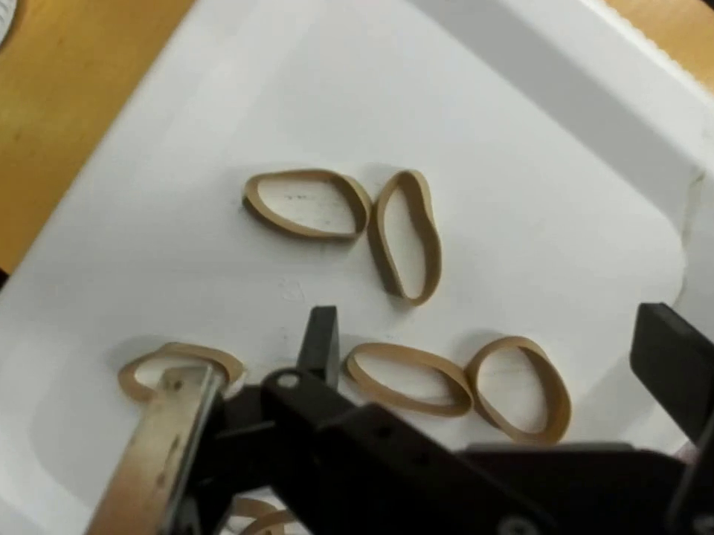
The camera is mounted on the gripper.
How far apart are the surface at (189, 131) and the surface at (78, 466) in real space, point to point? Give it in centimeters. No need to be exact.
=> 17cm
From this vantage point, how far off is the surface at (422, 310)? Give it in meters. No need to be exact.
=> 0.23m
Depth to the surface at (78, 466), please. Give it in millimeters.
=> 268mm
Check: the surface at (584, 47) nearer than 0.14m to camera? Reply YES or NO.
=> NO
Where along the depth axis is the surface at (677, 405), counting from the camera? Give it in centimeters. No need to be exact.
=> 13cm
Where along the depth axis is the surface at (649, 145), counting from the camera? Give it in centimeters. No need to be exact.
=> 20cm
